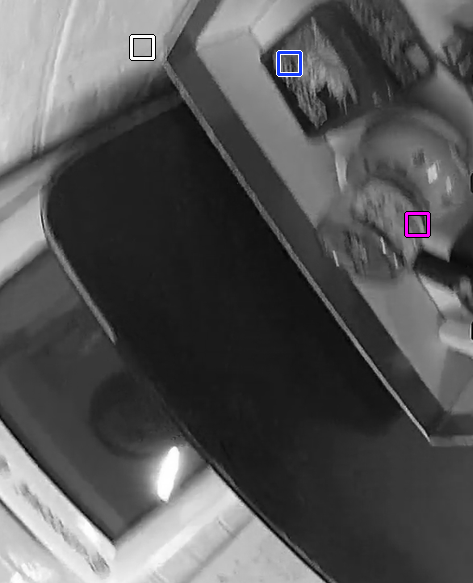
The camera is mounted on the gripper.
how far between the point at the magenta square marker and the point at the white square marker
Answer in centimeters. 17cm
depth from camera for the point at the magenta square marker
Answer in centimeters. 22cm
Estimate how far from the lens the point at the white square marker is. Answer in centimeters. 24cm
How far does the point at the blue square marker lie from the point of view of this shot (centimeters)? 22cm
